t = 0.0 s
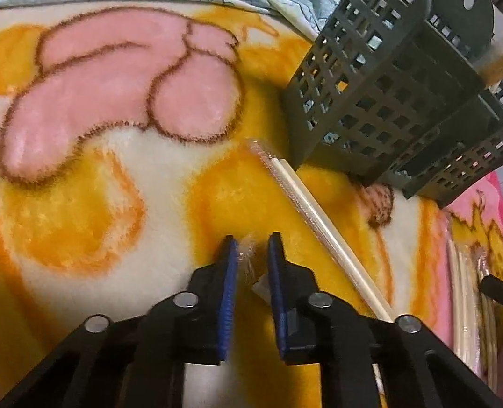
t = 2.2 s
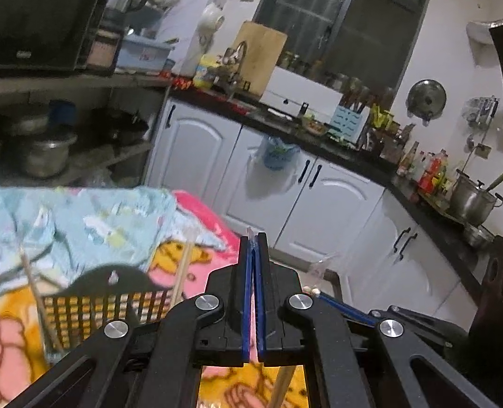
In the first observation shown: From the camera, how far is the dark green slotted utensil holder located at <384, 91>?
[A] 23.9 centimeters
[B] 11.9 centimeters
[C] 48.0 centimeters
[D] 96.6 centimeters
B

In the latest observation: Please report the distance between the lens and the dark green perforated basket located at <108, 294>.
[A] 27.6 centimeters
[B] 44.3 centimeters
A

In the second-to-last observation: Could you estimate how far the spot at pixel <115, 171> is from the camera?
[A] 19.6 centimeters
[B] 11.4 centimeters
B

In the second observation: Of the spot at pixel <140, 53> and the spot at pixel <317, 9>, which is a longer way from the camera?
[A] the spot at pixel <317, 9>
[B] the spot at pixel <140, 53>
A

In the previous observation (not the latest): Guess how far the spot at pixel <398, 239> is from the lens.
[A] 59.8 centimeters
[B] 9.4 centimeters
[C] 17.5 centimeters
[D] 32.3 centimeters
C

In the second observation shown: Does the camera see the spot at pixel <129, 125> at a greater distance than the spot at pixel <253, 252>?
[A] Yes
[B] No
A

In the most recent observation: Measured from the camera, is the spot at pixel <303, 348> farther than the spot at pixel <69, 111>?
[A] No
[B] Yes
A

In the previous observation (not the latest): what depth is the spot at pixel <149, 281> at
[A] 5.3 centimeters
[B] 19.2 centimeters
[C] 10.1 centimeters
C

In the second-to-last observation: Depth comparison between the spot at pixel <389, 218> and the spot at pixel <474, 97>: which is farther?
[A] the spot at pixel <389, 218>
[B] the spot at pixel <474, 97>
A

